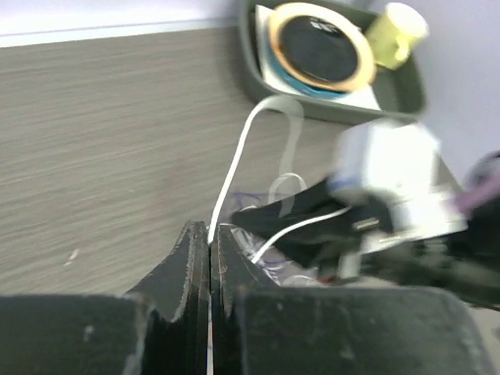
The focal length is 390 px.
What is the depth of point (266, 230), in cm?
30.1
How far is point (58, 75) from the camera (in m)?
0.551
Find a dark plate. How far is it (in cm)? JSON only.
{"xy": [321, 47], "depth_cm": 65.1}
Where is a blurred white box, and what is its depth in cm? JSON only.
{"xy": [388, 178], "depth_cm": 18.5}
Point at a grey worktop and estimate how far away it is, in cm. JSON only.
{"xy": [49, 145], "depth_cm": 50.2}
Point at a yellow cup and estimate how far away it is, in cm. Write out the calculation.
Location: (396, 30)
Edge pixels: (375, 19), (410, 49)
Apparent span = sqrt((410 - 375)**2 + (49 - 19)**2) = 46 px
Physical span ~ 8.4 cm
Distance = focal length * physical span / apparent span = 390 * 8.4 / 46 = 71.2 cm
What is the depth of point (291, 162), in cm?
61.1
